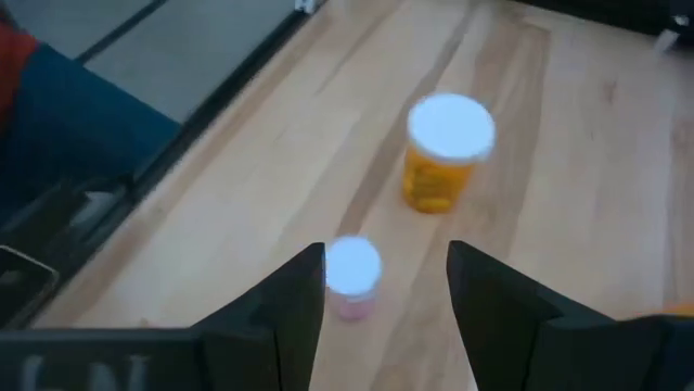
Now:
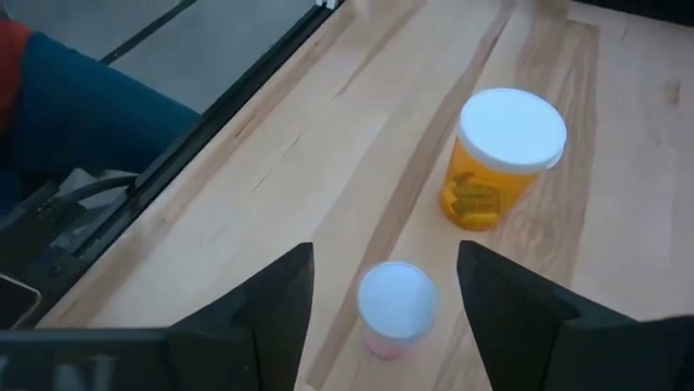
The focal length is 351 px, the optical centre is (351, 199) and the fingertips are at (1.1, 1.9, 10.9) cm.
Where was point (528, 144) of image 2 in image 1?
[464, 142]
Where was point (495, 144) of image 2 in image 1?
[437, 143]
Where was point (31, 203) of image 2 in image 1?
[47, 196]
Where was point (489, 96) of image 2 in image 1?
[435, 101]
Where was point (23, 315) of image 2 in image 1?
[42, 290]
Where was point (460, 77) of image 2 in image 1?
[423, 78]
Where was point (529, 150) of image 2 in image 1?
[464, 146]
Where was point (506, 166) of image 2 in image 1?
[447, 160]
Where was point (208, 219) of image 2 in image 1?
[200, 209]
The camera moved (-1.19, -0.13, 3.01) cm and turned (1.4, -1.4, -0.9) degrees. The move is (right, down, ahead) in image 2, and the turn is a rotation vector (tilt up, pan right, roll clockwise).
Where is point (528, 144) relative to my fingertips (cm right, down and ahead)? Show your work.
In image 1: (464, 142)
Lens distortion: small
Corrected for the turn = (464, 142) rotated by (-1.4, 1.4, 0.9) degrees = (474, 152)
Shift in x = 474 - 528 = -54 px
Pixels from centre = 474 - 351 = 123 px
Depth = (focal length · move right - pixels from centre · move ahead) / shift = (351 · (-1.19) - 123 · 3.01) / (-54) = (-417.69 - 370.23) / (-54) = -787.92 / (-54) = 14.6 cm
Right of the camera = (x - centre x) · depth / focal length = (528 - 351) · 14.6 / 351 = 7.4 cm
Down from the camera = (y - centre y) · depth / focal length = (144 - 199) · 14.6 / 351 = -2.3 cm
From the fingertips = (right, down, depth) - fingertips = (7.4, -2.3, 14.6) - (1.1, 1.9, 10.9) = (6.3, -4.2, 3.7) cm
Would the fingertips close on that exact spot? no
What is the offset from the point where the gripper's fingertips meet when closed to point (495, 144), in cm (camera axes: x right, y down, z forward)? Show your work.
In image 1: (437, 143)
Lens distortion: small
Corrected for the turn = (437, 143) rotated by (-1.4, 1.4, 0.9) degrees = (447, 153)
Shift in x = 447 - 495 = -48 px
Pixels from centre = 447 - 351 = 96 px
Depth = (focal length · move right - pixels from centre · move ahead) / shift = (351 · (-1.19) - 96 · 3.01) / (-48) = (-417.69 - 288.96) / (-48) = -706.65 / (-48) = 14.7 cm
Right of the camera = (x - centre x) · depth / focal length = (495 - 351) · 14.7 / 351 = 6.0 cm
Down from the camera = (y - centre y) · depth / focal length = (144 - 199) · 14.7 / 351 = -2.3 cm
From the fingertips = (right, down, depth) - fingertips = (6.0, -2.3, 14.7) - (1.1, 1.9, 10.9) = (4.9, -4.2, 3.8) cm
Would the fingertips close on that exact spot? no
